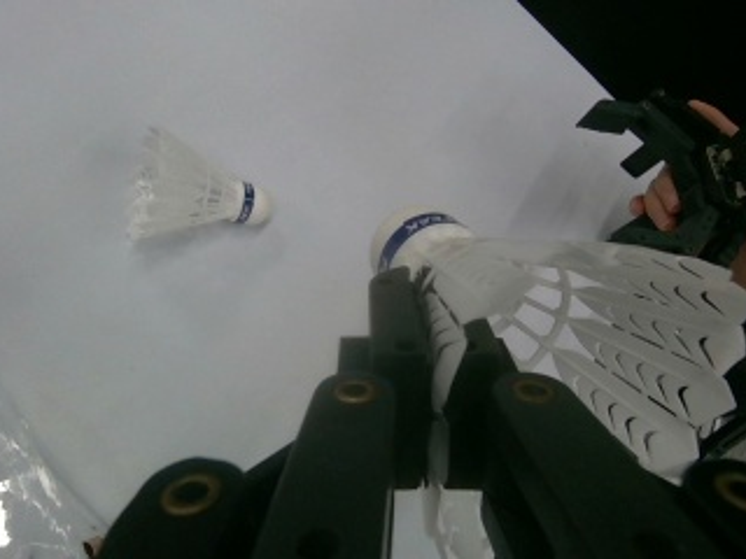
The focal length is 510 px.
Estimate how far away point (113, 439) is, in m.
0.26
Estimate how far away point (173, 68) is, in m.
0.34
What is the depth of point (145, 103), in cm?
32.2
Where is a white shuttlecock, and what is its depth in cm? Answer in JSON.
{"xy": [192, 194], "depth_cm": 27.3}
